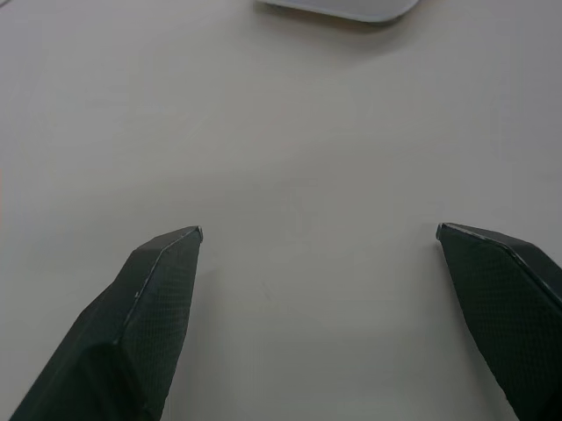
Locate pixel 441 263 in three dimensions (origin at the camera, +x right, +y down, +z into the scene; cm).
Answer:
(4.7, 1.5, 10.1)

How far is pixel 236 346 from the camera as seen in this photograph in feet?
0.318

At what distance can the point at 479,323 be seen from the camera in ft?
0.263

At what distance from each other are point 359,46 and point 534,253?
0.115m

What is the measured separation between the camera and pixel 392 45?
14.6cm

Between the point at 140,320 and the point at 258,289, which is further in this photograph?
the point at 258,289

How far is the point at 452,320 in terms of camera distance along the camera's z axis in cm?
9.3

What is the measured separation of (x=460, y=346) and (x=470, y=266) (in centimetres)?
2.3

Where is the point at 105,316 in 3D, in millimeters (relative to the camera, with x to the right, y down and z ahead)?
(-30, 18, 59)

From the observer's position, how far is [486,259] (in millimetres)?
76

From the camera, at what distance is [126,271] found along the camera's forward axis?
6.8 centimetres

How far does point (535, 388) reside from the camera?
0.207 ft

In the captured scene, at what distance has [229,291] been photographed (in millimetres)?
105

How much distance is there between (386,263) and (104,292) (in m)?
0.075

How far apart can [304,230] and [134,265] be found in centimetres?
5.6

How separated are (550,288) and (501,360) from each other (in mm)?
23

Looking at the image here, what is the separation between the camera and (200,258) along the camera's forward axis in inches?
4.40

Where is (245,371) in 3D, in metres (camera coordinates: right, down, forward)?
(-0.010, 0.043, 0.093)

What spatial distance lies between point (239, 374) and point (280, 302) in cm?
2.2

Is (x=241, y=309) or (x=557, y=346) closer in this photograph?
(x=557, y=346)
